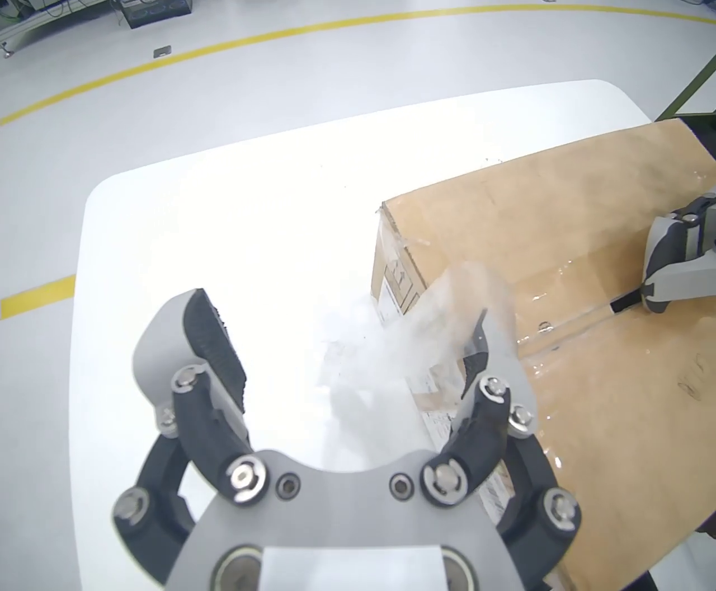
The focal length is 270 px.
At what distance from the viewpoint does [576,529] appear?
0.197ft

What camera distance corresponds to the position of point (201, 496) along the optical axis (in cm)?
25.9

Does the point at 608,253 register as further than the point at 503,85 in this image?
No

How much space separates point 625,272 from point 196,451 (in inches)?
9.67

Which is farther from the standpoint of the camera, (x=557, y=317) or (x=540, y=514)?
(x=557, y=317)

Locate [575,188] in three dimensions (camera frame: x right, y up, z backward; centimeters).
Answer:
(16.6, 8.0, -18.6)

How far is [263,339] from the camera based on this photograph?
1.038ft

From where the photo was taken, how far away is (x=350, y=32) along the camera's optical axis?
5.186ft

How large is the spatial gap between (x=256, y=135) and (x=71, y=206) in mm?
917

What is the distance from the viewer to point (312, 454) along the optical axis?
273 millimetres

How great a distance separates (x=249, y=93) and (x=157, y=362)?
5.833 feet

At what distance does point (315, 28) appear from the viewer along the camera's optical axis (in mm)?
1597

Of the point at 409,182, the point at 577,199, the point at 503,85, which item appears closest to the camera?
the point at 577,199

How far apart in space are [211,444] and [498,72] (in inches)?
83.55

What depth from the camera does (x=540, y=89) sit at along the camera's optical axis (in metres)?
0.459

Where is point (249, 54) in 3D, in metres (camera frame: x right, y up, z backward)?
(-0.594, 1.461, -1.511)

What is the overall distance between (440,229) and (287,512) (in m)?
0.166

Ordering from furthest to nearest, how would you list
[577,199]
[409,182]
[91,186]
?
1. [91,186]
2. [409,182]
3. [577,199]

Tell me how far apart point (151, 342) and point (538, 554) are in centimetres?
12.2

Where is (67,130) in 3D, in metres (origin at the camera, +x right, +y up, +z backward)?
(-1.554, 0.925, -1.324)

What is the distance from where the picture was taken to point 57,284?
101.0 cm

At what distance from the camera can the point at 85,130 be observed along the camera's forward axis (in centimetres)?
131.9

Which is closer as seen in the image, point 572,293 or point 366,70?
point 572,293
